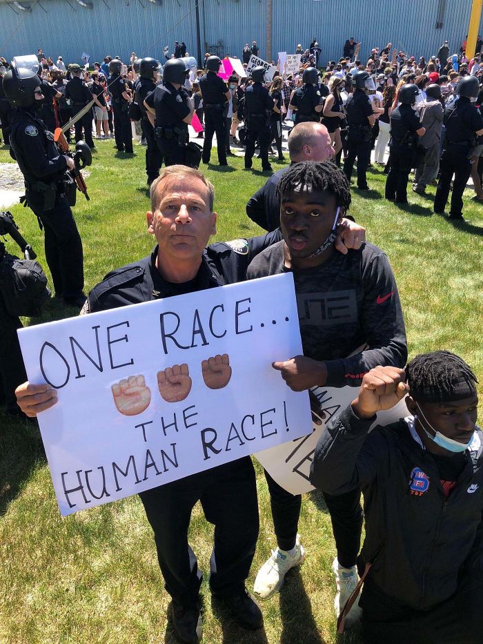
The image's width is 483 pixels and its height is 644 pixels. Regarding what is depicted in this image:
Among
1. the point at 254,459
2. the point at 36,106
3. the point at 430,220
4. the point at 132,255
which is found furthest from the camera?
the point at 430,220

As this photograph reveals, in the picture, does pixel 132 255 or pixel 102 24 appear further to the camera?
pixel 102 24

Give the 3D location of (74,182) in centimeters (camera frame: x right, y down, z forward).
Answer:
(-174, -145, 495)

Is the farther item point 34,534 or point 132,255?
point 132,255

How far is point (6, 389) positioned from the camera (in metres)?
3.74

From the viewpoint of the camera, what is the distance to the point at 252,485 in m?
2.16

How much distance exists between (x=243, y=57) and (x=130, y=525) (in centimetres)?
3548

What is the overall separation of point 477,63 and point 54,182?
19782 millimetres

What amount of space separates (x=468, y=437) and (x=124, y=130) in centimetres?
1313

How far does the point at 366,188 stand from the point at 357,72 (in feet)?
7.15

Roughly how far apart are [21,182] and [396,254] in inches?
317

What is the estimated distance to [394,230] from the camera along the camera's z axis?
25.6ft

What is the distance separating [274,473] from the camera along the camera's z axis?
2.26 metres

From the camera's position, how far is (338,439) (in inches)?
64.6

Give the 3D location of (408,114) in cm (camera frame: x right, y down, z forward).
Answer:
(286, -354, 814)

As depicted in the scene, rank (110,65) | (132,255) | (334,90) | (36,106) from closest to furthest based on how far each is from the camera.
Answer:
(36,106), (132,255), (334,90), (110,65)

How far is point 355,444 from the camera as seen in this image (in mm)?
1646

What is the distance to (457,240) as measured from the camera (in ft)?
24.4

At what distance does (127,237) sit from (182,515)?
5.77m

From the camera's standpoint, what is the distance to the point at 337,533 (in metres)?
2.30

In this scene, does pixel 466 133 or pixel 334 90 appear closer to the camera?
pixel 466 133

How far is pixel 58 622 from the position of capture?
7.80 feet

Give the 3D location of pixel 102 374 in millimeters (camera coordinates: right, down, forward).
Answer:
(-489, 184, 1674)
